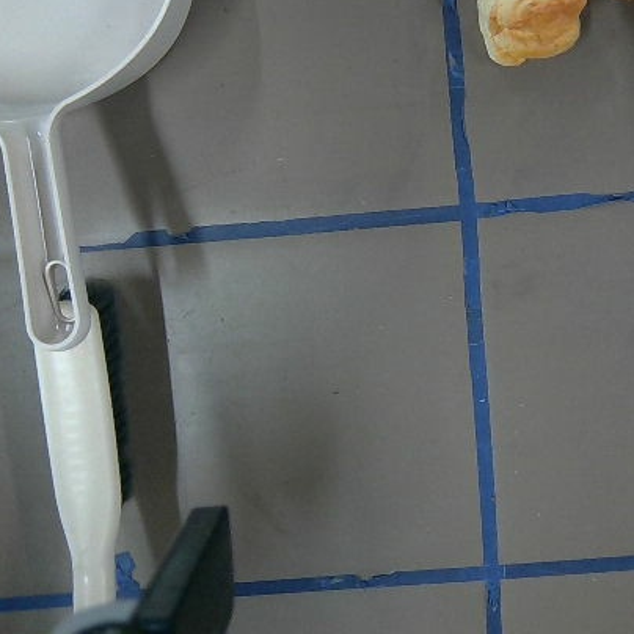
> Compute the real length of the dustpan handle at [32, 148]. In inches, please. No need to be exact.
Best guess, 5 inches.
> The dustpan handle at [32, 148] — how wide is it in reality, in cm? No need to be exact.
About 3 centimetres.
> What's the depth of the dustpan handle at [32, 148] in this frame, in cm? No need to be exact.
40 centimetres.
